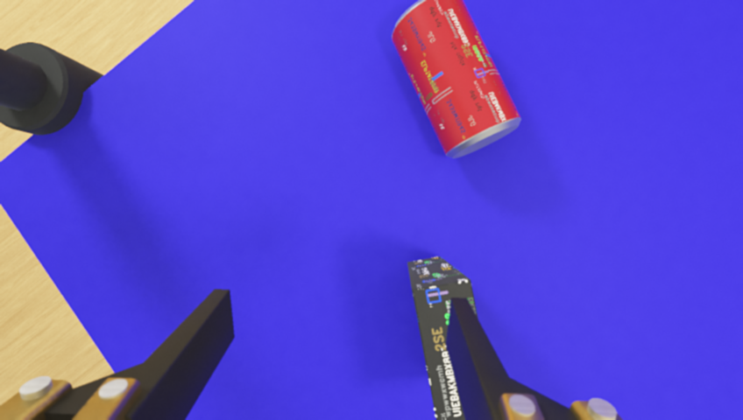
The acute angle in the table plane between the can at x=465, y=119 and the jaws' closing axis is 64°.
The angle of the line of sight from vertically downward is 5°.
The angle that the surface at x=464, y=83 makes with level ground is 7°.
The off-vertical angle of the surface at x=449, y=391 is 90°.
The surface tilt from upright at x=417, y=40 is 51°.
